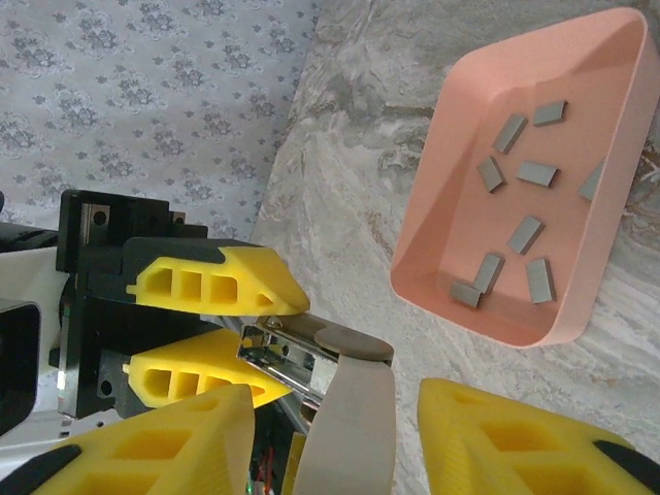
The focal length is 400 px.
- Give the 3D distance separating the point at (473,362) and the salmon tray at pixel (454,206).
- 0.117 m.
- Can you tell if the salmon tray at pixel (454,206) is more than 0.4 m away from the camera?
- Nope.
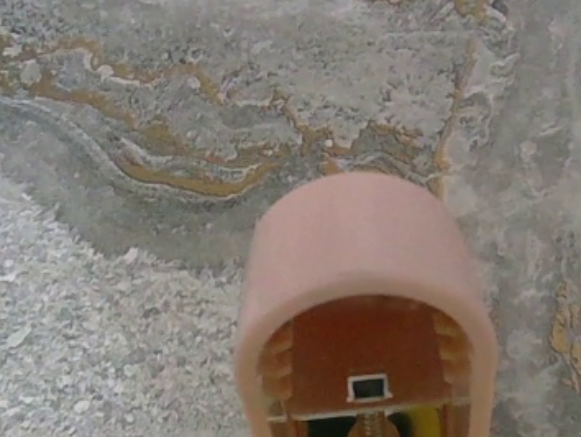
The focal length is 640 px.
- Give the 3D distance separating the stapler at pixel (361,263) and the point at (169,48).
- 0.110 m.
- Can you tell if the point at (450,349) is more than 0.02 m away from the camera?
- Yep.
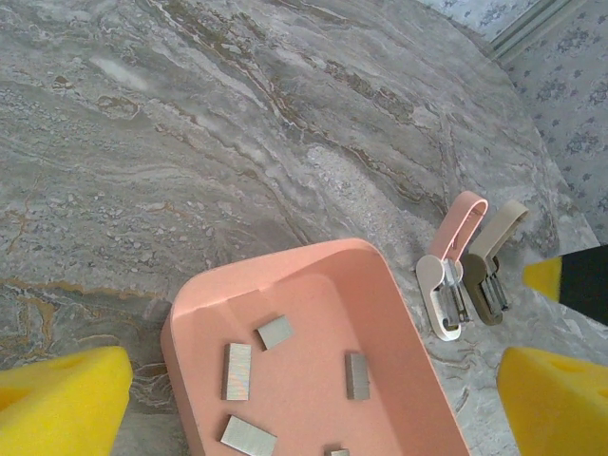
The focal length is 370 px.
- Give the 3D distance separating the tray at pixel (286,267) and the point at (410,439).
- 0.128 m.
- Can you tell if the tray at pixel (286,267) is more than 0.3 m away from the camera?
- Nope.
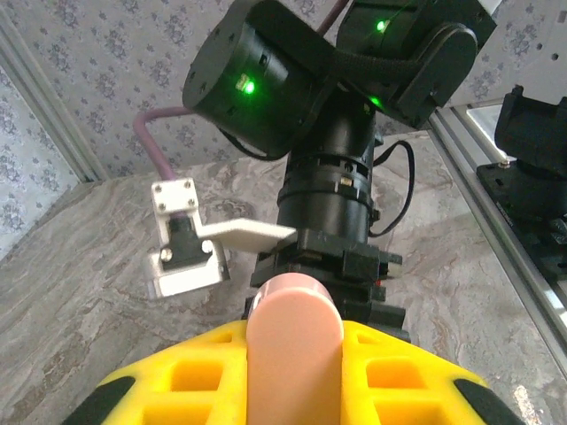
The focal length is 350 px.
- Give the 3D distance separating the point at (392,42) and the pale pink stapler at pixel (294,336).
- 0.177 m.
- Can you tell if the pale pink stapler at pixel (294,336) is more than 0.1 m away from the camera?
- Nope.
